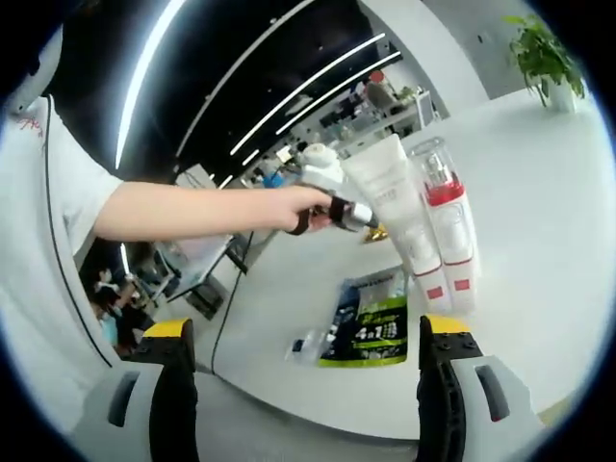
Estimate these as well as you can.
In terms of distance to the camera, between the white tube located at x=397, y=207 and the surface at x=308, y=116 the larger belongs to the surface at x=308, y=116.
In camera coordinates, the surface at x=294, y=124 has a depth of 458.4 centimeters.
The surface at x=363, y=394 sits 15.9 centimeters from the camera.
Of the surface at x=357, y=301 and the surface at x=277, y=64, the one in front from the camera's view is the surface at x=357, y=301.
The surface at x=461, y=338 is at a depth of 6.1 centimeters.
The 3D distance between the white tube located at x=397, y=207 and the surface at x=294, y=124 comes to 515.3 centimeters.
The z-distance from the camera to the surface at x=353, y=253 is 40.9 centimeters.
